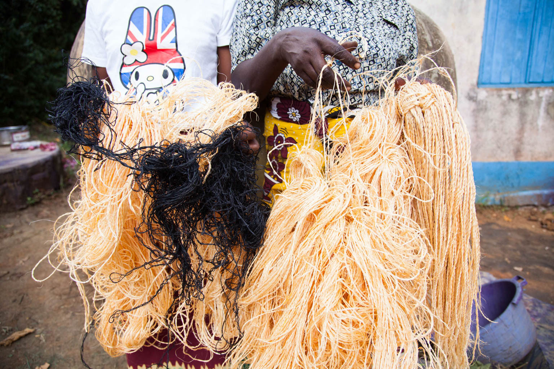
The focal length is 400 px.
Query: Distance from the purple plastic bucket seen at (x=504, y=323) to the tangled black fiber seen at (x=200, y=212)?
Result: 1.014 m
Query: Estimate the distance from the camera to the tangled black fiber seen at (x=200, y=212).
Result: 0.734 m
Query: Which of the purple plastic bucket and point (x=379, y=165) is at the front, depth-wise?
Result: point (x=379, y=165)
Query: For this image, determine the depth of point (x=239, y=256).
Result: 0.788 m
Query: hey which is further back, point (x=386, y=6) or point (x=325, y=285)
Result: point (x=386, y=6)
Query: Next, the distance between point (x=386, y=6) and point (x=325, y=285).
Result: 0.659 m
